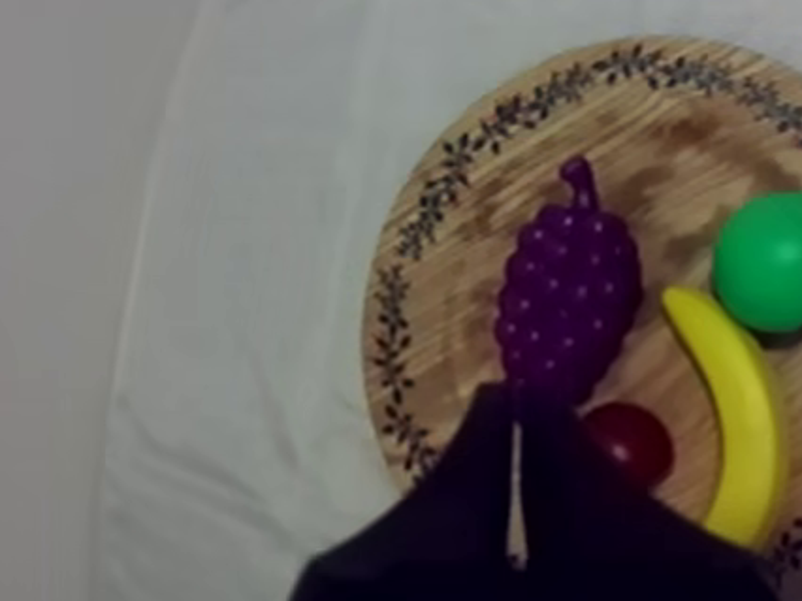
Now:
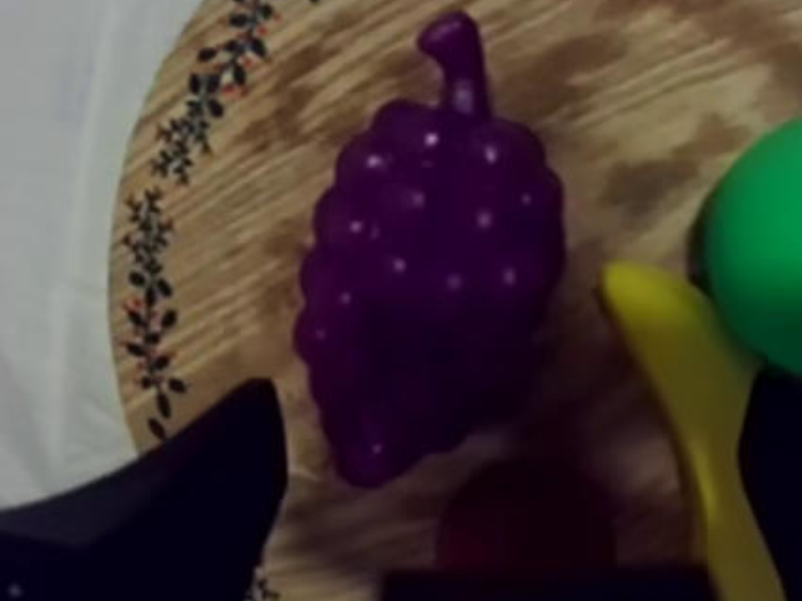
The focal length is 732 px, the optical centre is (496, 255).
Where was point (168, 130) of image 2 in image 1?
[406, 229]
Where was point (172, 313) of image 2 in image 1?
[407, 338]
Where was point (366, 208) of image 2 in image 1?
[535, 256]
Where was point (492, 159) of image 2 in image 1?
[599, 229]
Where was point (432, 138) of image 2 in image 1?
[568, 220]
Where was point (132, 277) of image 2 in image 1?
[380, 318]
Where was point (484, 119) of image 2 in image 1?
[595, 210]
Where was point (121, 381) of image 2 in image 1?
[367, 383]
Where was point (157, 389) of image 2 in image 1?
[393, 386]
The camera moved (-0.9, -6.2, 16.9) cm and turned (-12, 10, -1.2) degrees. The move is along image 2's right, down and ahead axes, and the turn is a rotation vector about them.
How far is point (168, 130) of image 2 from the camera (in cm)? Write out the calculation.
In image 1: (406, 229)
Lens distortion: too large to triangulate
Depth by eye ≈ 24.1 cm
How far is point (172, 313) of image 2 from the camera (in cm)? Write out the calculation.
In image 1: (407, 338)
Lens distortion: too large to triangulate
Depth by eye ≈ 24.5 cm
